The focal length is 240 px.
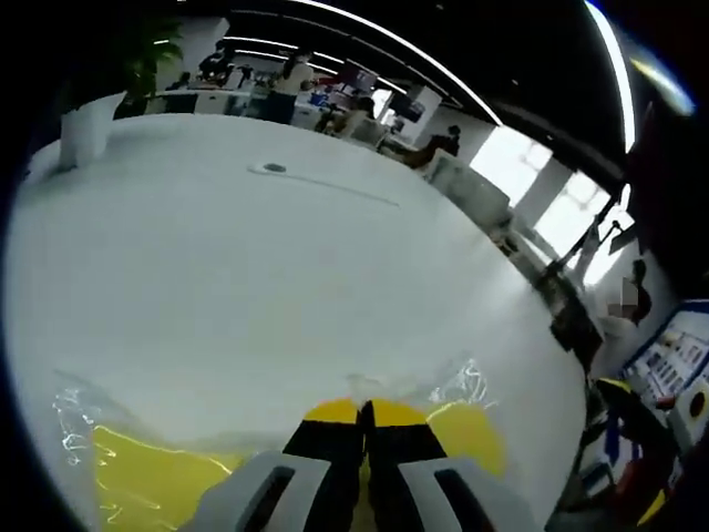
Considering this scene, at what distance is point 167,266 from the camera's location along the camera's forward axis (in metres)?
0.130

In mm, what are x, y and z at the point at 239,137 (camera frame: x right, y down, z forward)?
(-289, -345, 393)

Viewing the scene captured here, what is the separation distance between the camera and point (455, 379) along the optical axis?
0.190 meters

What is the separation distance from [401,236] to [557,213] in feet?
15.519

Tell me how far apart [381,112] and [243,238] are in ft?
21.679

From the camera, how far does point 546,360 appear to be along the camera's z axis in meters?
0.313

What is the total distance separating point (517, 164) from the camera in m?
3.658

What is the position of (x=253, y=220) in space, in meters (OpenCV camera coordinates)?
(-0.118, -0.072, 0.215)

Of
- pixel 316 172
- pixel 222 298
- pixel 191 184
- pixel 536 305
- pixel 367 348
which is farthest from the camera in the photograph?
pixel 536 305

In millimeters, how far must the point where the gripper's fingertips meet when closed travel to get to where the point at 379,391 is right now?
34

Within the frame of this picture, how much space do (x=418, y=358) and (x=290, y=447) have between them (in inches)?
5.60

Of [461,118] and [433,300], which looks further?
[461,118]

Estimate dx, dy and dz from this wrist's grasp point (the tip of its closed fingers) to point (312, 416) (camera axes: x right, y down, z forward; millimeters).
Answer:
(-19, 0, -42)

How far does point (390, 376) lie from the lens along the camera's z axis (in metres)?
0.163

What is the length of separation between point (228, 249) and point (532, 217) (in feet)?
16.406

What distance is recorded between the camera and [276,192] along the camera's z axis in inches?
10.86

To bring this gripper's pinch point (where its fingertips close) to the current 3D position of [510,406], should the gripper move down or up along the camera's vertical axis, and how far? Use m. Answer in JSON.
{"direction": "down", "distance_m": 0.074}

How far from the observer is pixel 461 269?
37.1 centimetres

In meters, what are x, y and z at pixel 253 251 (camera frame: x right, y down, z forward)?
(-0.099, -0.034, 0.186)

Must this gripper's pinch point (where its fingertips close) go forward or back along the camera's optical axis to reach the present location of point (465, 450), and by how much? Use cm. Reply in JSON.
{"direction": "back", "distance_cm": 2.7}

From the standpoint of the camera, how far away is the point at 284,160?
1.247 ft

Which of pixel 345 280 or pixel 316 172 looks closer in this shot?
pixel 345 280

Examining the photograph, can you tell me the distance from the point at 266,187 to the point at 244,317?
0.697 ft

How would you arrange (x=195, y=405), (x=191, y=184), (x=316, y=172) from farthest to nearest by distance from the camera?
(x=316, y=172) → (x=191, y=184) → (x=195, y=405)

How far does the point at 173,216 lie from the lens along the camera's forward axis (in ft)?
0.535

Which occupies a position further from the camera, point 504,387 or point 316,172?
point 316,172

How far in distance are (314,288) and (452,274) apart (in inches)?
9.09
